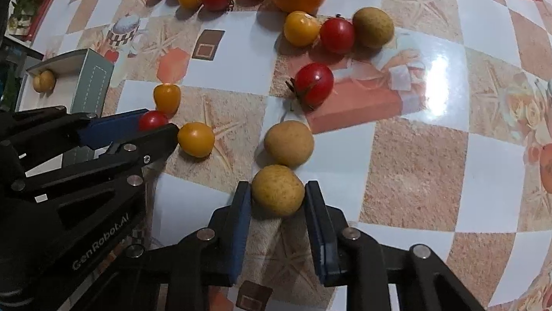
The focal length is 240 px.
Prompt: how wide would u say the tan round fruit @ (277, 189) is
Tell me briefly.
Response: Something like 0.027 metres.

